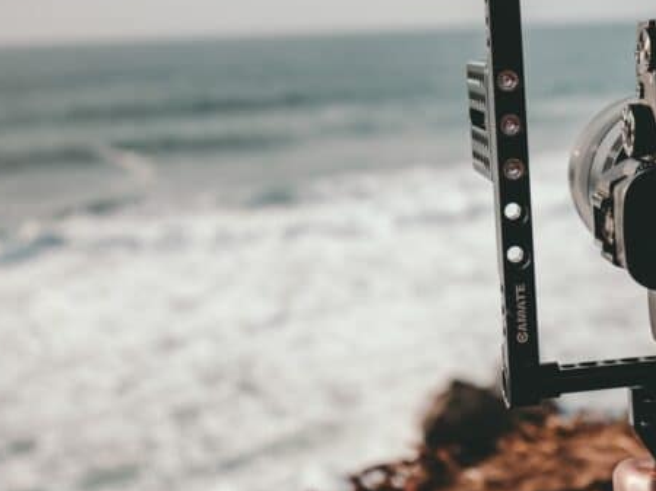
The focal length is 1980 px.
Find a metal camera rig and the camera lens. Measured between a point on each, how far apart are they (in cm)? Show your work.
Metal camera rig: pixel (509, 165), depth ≈ 74.8 cm
Camera lens: pixel (595, 156), depth ≈ 80.1 cm
Offset in the image plane ≈ 3.4 cm
Depth offset = 80.1 - 74.8 = 5.3 cm
Straight-line distance = √(offset in the image plane² + depth offset²) = √(3.4² + 5.3²) = 6.3 cm
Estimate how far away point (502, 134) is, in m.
0.744
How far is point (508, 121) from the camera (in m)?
0.744
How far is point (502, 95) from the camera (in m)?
0.742
